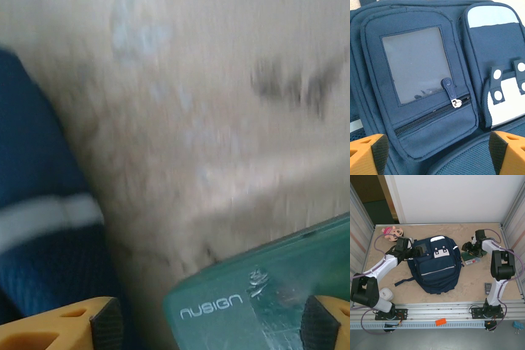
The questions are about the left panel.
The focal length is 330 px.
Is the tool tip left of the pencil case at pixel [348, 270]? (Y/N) Y.
